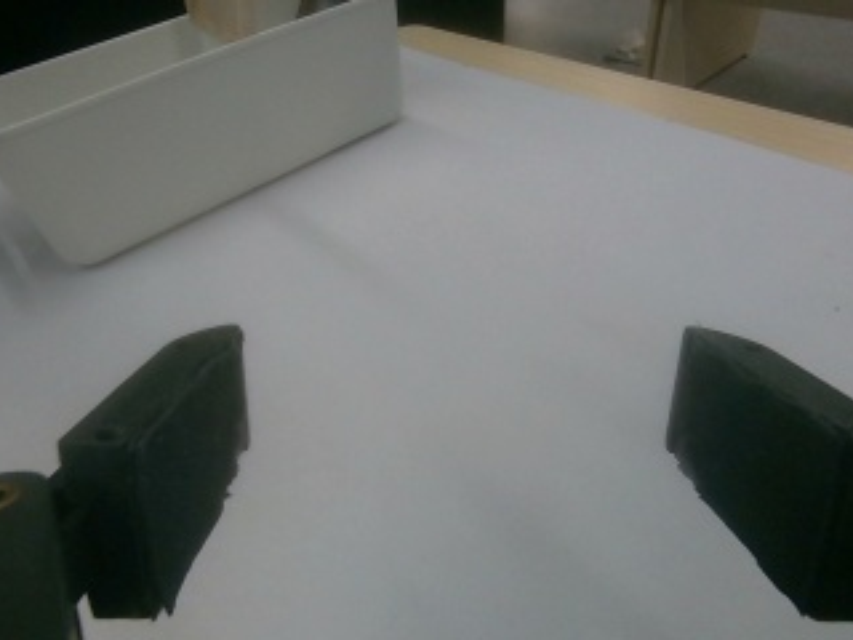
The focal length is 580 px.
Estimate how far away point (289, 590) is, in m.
0.20
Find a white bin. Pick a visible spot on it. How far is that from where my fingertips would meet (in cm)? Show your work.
Where the fingertips would meet: pixel (452, 354), depth ~ 11.2 cm
White bin: pixel (190, 126), depth ~ 34.6 cm
Forward = object depth - fingertip depth = 34.6 - 11.2 = 23.4 cm
Right of the fingertips ~ -13.8 cm
Down from the fingertips ~ -12.2 cm
Straight-line distance = sqrt(forward**2 + right**2 + down**2) = sqrt(23.4**2 + (-13.8)**2 + (-12.2)**2) = 29.8 cm
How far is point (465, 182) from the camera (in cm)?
37.3
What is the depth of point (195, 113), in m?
0.34
